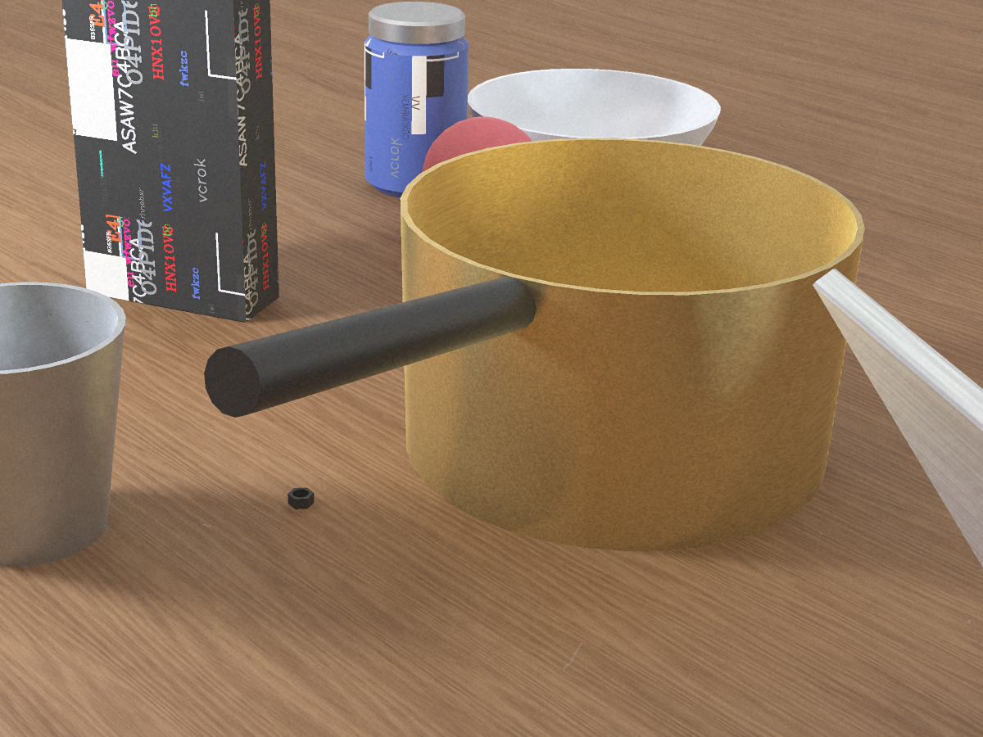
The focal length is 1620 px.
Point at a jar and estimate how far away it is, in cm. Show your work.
Pixel: (411, 87)
Opposite edges: (364, 99), (467, 99)
Apparent size = 467 - 364 = 103 px
Actual size ≈ 6.5 cm
Distance from the camera = focal length · actual size / apparent size = 1620 · 6.5 / 103 = 102.2 cm
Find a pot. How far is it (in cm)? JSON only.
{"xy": [595, 367], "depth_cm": 63.0}
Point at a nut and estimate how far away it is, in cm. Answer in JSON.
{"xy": [301, 498], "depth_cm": 68.8}
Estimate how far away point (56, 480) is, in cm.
62.8
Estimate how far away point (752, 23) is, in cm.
152.8
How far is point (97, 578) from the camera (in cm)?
63.7
